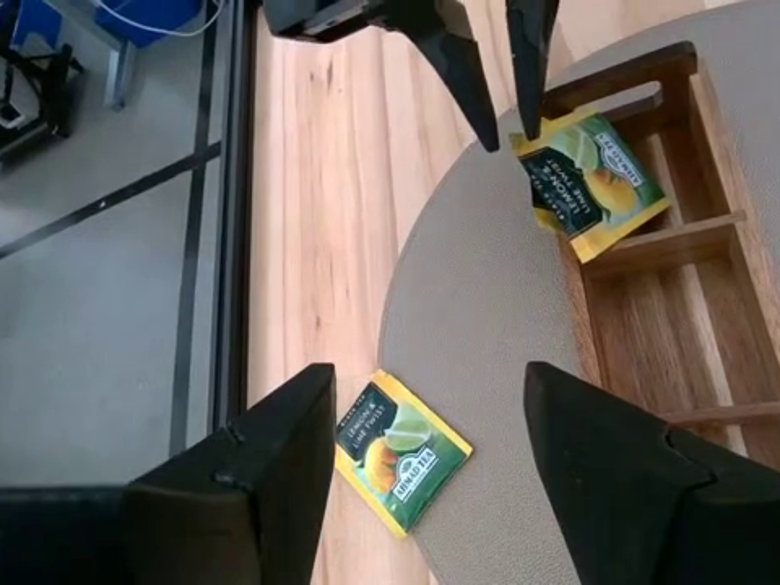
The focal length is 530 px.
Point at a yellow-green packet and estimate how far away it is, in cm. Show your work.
Location: (402, 452)
Opposite edges: (357, 491), (430, 410)
Span in pixels = √((430 - 357)² + (491 - 410)²) = 109 px
Physical span ≈ 6.5 cm
Depth = focal length × physical span / span in pixels = 530 × 6.5 / 109 = 31.6 cm
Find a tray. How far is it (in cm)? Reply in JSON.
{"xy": [686, 342], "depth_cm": 24.7}
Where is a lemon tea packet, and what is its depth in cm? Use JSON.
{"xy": [600, 197], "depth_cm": 24.1}
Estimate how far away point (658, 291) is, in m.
0.260
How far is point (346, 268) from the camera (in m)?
0.371
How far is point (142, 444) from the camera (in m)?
1.633
